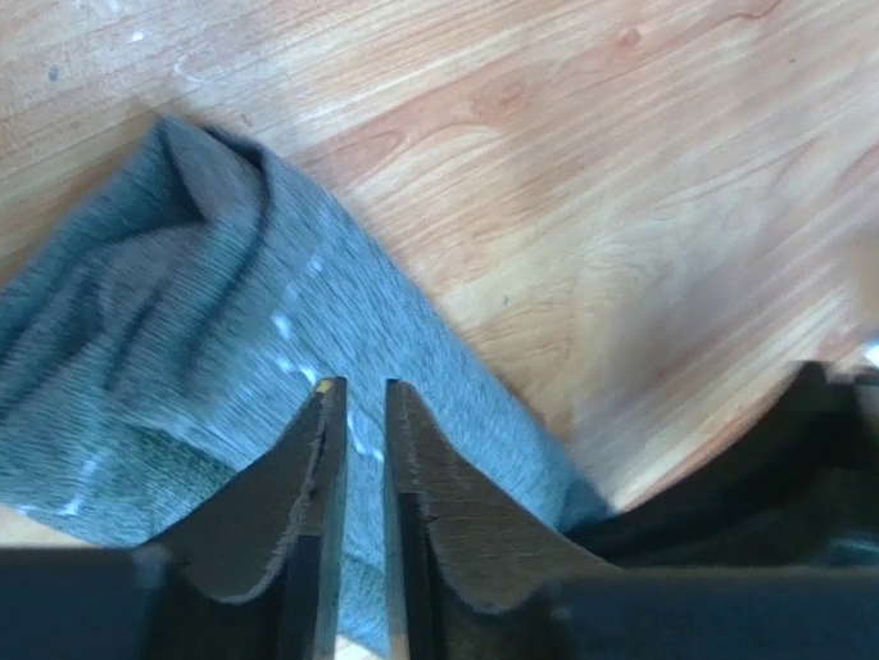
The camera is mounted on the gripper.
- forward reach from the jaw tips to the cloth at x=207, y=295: 1.5 inches.
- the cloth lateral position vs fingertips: Left: 1.4 inches.
